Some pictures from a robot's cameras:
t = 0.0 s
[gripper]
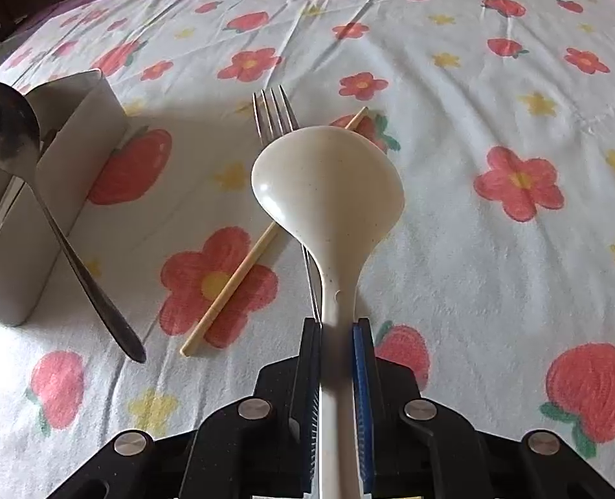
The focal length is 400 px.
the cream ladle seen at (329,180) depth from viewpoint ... 12.5 cm
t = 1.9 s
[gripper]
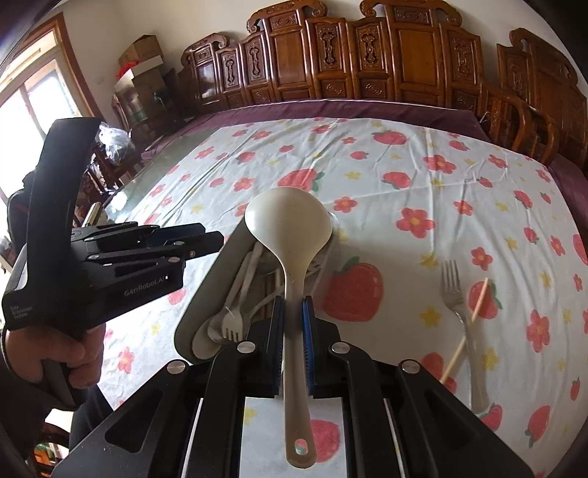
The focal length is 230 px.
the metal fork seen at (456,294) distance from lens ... 20.5 cm
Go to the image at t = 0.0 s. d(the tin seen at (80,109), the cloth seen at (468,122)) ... 27.3 cm
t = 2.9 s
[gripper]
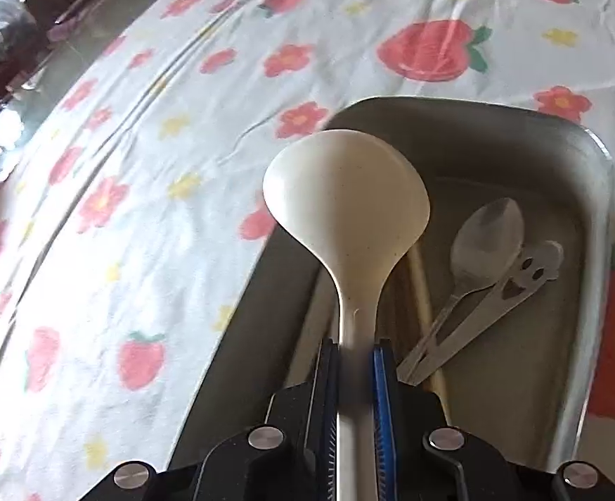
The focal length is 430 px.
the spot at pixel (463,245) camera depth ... 18.6 cm
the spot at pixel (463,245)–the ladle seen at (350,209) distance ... 8.5 cm
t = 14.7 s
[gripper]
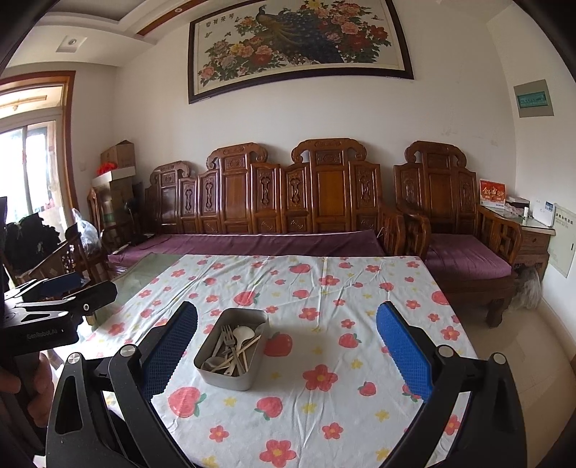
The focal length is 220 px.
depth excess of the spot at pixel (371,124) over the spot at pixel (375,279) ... 60.5 cm
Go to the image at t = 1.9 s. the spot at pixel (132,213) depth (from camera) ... 50.5 cm
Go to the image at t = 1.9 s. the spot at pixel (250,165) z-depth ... 47.1 cm
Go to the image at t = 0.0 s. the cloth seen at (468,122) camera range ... 23.8 cm
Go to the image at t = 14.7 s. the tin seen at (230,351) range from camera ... 45.7 cm
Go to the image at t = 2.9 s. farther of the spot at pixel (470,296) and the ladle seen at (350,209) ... the spot at pixel (470,296)
